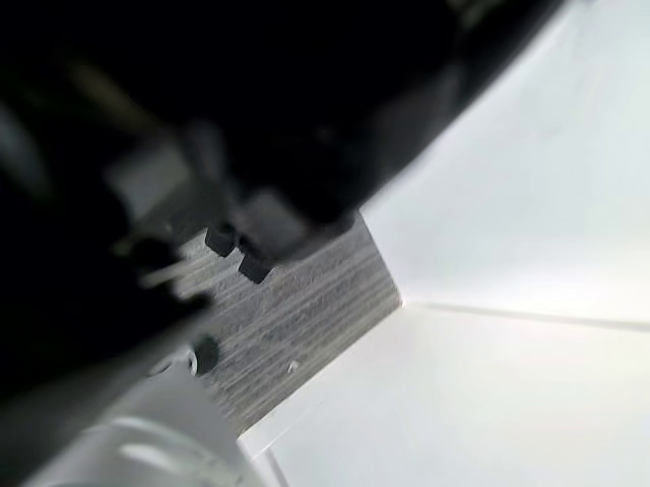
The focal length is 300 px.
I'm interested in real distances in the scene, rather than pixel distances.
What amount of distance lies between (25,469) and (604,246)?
53.3 centimetres

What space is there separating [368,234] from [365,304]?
18.1cm

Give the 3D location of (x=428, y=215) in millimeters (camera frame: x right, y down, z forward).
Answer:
(188, -91, 647)

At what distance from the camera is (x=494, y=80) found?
2.75 inches

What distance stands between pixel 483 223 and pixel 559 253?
0.441ft

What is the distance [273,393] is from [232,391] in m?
0.094

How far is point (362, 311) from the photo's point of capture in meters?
0.782

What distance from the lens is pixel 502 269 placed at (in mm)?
581

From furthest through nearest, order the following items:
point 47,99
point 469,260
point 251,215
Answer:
point 469,260 → point 251,215 → point 47,99

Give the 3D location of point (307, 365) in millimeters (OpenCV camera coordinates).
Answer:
(-80, 267, 748)

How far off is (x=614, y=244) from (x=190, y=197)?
19.37 inches

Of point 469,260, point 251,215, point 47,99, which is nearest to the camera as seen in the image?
point 47,99

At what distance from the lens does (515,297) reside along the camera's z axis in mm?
530

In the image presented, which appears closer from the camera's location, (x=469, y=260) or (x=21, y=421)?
(x=21, y=421)

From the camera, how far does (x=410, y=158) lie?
0.105 meters

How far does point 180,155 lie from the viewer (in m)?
0.063

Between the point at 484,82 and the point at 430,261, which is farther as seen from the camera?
the point at 430,261

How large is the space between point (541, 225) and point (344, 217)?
1.686 ft

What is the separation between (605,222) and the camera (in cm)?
39.5

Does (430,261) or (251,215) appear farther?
(430,261)

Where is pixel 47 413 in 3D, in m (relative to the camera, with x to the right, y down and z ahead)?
(-0.061, 0.033, 0.062)

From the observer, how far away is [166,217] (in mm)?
72

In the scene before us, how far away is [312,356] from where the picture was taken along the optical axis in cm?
75.2
